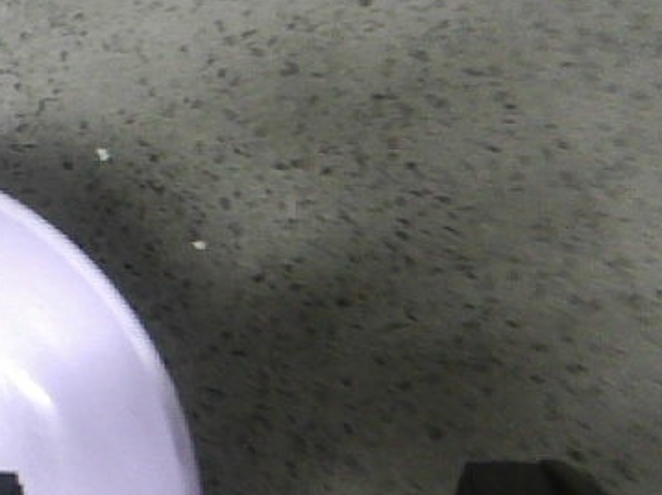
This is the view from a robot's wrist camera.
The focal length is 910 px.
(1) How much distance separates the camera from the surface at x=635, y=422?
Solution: 218 millimeters
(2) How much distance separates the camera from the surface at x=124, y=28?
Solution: 226 millimeters
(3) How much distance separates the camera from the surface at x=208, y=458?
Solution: 208 millimeters
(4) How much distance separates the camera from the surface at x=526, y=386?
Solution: 218 millimeters
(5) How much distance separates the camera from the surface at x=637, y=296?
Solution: 224 millimeters
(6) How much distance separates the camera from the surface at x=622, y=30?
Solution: 238 millimeters
